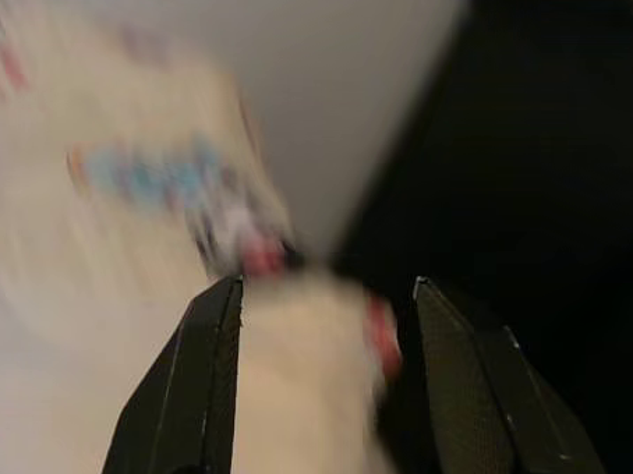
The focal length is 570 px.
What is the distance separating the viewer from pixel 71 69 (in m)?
0.581

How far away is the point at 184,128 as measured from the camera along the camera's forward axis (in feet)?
1.941

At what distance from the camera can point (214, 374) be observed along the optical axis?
0.081 m

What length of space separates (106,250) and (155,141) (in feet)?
0.546

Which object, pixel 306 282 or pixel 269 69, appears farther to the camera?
pixel 269 69

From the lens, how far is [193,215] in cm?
45.6

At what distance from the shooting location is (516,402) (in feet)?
0.259

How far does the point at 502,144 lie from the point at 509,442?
0.879 metres

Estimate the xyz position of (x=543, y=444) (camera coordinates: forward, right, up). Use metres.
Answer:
(0.074, 0.028, -0.026)

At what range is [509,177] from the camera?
88.7cm

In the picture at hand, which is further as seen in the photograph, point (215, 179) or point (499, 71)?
point (499, 71)

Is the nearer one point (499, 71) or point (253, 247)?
point (253, 247)

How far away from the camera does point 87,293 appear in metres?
0.355

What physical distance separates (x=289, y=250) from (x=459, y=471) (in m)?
0.396

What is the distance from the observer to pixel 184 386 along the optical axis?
0.077m

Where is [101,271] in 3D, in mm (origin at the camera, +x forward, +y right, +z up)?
(373, -145, -23)

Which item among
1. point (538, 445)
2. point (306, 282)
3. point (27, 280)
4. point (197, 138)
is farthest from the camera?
point (197, 138)

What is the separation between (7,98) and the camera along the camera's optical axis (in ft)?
1.578

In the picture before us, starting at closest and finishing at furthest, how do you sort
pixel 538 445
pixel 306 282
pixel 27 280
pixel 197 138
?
1. pixel 538 445
2. pixel 27 280
3. pixel 306 282
4. pixel 197 138

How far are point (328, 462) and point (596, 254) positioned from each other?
69.8 cm

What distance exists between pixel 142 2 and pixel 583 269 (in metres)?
0.753

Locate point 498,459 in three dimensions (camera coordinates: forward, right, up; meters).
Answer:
(0.076, 0.024, -0.029)

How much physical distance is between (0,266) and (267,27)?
2.155 ft
